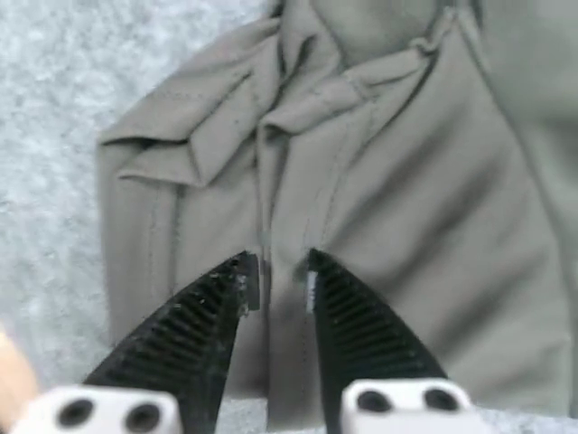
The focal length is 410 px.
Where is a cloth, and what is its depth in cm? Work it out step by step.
Position in the image: (282, 146)
Opposite edges: (103, 224), (542, 201)
Size in the image = √((542 − 103)² + (224 − 201)²) = 440 px
True size ≈ 12.5 cm
Distance = focal length × true size / size in the image = 410 × 12.5 / 440 = 11.6 cm
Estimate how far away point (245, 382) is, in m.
0.14
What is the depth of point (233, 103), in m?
0.10
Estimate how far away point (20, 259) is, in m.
0.12
